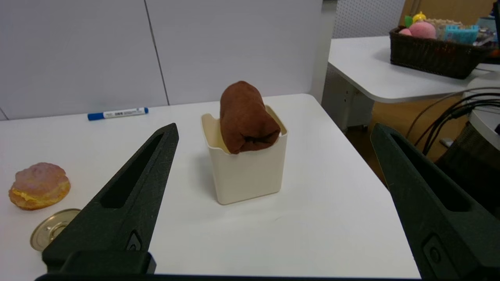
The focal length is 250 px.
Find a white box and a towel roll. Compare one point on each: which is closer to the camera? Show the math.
White box: at (250, 172), depth ≈ 37.9 cm
Towel roll: at (246, 117), depth ≈ 33.0 cm
Comparison: 33.0 < 37.9
Answer: towel roll
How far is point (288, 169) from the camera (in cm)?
48.3
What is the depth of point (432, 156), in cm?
158.1
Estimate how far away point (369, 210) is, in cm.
40.4
